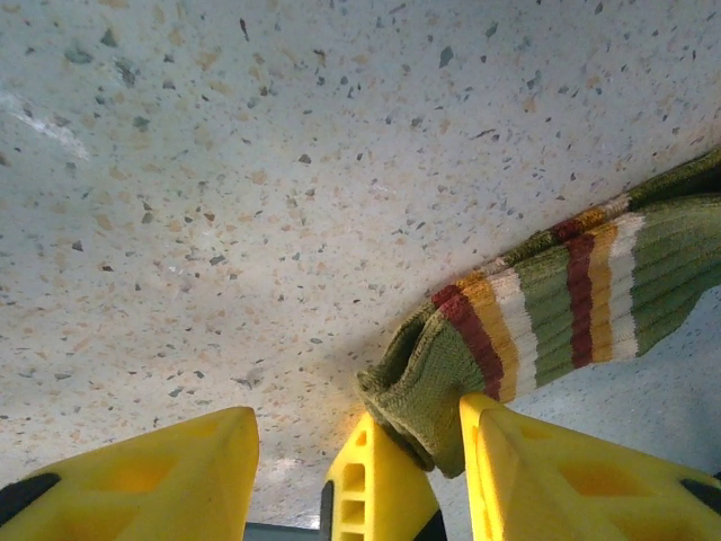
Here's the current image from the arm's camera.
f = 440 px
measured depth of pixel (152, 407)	0.14 m
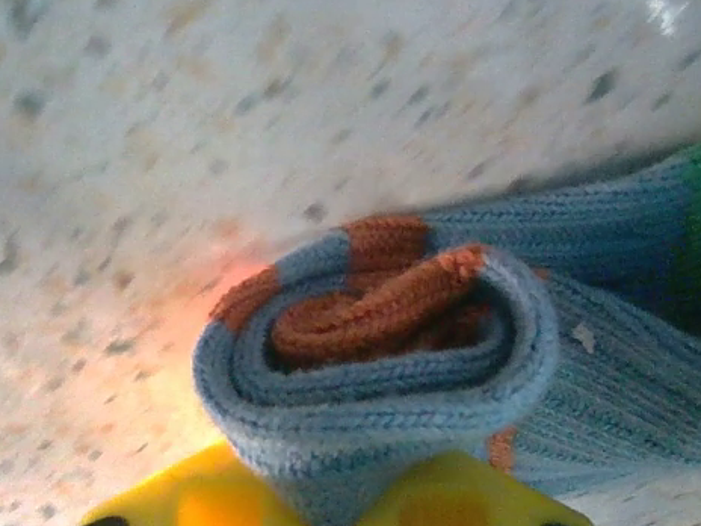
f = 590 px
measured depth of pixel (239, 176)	0.07 m
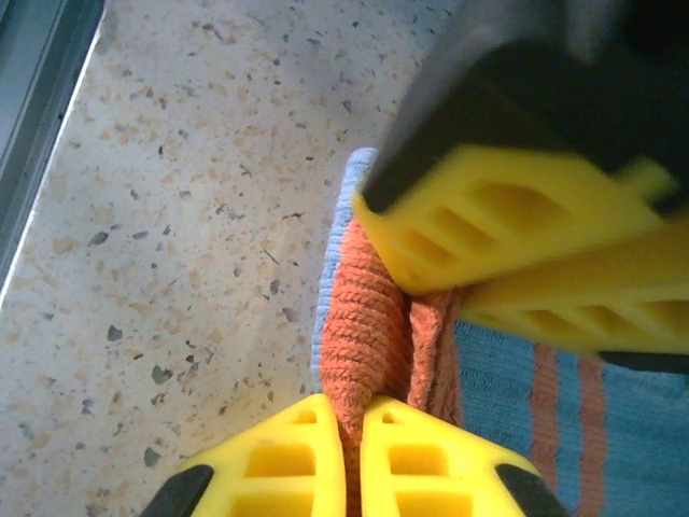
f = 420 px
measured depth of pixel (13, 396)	0.08 m
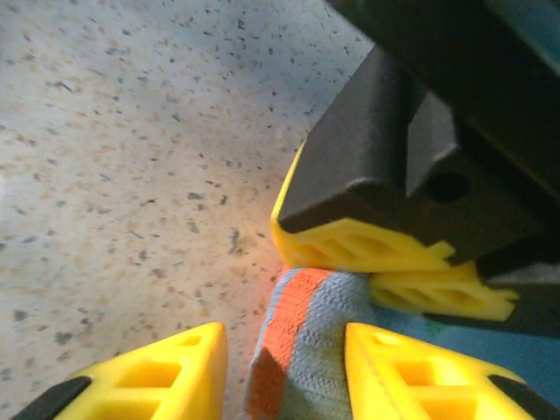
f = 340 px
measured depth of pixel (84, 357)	0.10 m
